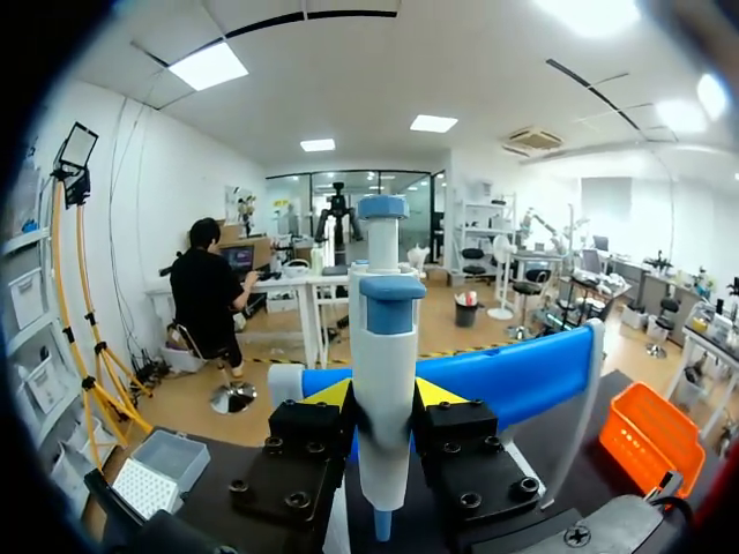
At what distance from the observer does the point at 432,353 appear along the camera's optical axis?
6.735 ft

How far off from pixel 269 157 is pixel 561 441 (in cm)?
566.7

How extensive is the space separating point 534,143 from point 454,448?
449.8cm

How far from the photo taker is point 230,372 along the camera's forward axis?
163.8 cm

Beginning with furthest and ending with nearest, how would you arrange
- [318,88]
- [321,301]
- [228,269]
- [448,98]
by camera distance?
[448,98], [318,88], [321,301], [228,269]

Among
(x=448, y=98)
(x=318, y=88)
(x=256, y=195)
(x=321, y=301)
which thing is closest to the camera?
(x=321, y=301)

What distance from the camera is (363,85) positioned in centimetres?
196.1

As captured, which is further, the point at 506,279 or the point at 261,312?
the point at 261,312

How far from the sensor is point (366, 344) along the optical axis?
89 millimetres

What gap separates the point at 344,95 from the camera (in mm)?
2146

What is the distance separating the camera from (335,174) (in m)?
5.277

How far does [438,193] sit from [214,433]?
19.021 ft

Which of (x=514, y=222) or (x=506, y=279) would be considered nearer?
(x=506, y=279)

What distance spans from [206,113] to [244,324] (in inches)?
105.10

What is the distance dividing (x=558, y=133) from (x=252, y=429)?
476.0 centimetres

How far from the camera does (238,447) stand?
313 mm

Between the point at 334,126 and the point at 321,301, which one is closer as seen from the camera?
the point at 321,301

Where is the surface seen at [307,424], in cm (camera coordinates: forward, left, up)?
(7.1, 2.5, -4.6)

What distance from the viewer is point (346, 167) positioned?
5181mm

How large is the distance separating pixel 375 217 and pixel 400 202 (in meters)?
0.011

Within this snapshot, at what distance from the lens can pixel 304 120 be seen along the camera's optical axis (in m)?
2.771

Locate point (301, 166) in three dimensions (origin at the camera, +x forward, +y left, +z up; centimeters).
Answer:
(505.8, 186.4, 288.2)

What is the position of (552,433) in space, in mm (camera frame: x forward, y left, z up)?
(318, -325, -274)
